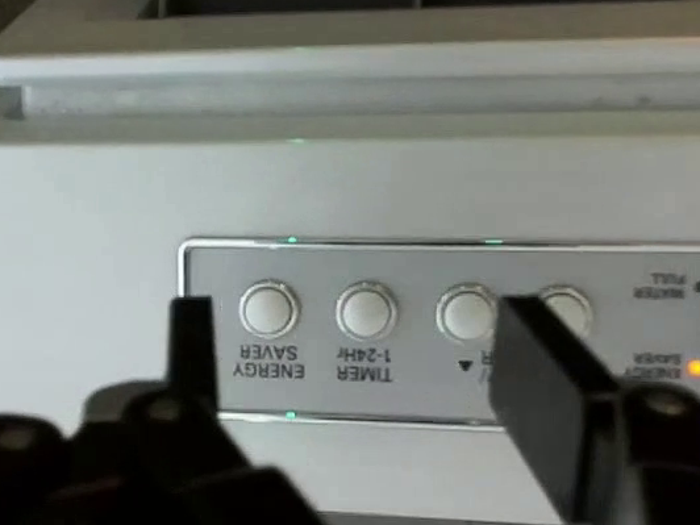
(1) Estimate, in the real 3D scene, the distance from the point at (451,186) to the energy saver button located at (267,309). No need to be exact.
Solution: ~6 cm
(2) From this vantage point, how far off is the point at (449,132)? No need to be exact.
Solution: ~26 cm
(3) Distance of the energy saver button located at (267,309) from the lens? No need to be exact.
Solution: ~26 cm
